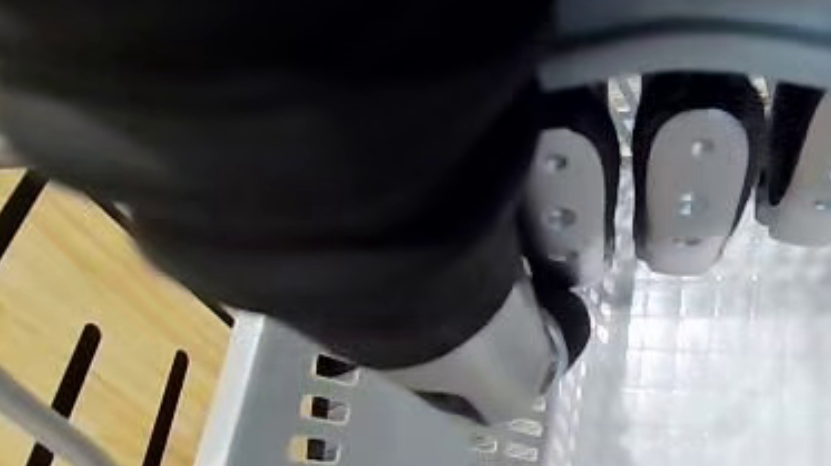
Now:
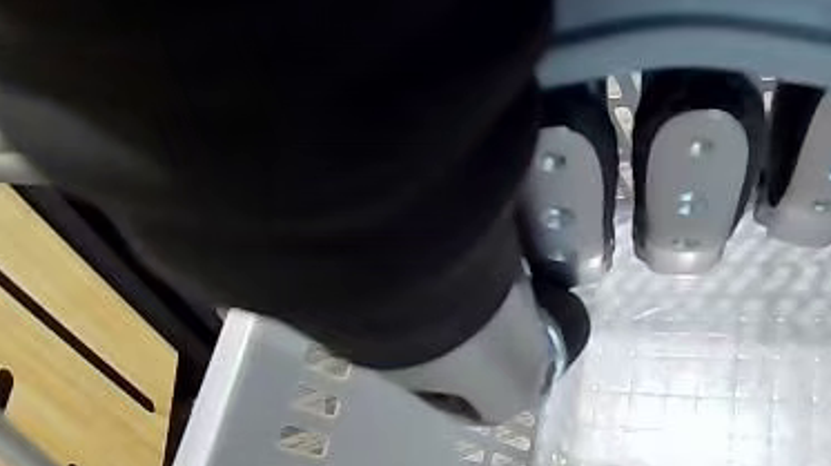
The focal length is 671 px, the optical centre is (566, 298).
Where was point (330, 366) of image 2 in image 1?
hidden
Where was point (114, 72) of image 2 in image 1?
on the gripper
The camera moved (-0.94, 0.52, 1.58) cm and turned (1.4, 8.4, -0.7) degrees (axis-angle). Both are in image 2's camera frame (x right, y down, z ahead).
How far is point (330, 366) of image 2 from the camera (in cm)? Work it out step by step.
Same point in image 1: hidden, so can't triangulate
Depth by eye ≈ 22.8 cm
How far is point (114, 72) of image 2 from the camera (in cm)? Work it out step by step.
Same point in image 1: it moves with the camera, so can't triangulate
Depth by eye ≈ 4.9 cm
